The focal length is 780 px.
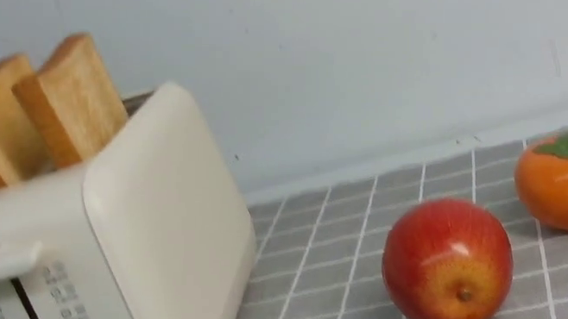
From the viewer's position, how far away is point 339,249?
0.635 meters

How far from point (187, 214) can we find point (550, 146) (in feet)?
0.811

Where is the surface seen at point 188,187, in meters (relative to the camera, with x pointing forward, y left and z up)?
(0.533, 0.063, -0.019)

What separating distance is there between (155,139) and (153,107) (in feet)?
0.130

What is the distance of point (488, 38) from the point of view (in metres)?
0.721

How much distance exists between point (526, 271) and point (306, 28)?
35.1 centimetres

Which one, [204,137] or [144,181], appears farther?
[204,137]

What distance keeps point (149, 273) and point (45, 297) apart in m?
0.055

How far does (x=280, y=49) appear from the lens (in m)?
0.772

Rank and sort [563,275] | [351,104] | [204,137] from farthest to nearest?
1. [351,104]
2. [204,137]
3. [563,275]

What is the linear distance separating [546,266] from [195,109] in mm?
279

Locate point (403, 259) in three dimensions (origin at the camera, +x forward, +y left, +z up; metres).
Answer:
(0.449, -0.069, -0.058)

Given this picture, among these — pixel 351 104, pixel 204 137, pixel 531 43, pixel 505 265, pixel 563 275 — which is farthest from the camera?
pixel 351 104

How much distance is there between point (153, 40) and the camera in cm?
79.9

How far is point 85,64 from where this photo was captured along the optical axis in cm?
52.4

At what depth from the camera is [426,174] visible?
71.2cm

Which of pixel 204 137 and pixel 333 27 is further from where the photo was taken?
pixel 333 27

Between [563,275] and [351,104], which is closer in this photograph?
[563,275]

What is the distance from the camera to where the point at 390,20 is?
2.415 feet

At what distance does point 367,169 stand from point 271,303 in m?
0.224

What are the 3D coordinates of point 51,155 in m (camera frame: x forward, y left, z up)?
(0.478, 0.134, 0.001)

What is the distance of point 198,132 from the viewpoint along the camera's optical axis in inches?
23.07

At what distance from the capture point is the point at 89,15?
80.3 centimetres
